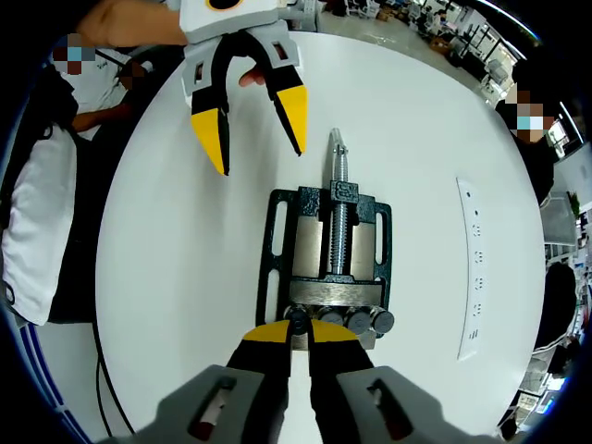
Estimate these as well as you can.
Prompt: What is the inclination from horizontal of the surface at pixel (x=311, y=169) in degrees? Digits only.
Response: 0

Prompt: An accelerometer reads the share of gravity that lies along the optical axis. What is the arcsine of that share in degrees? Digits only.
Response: 75

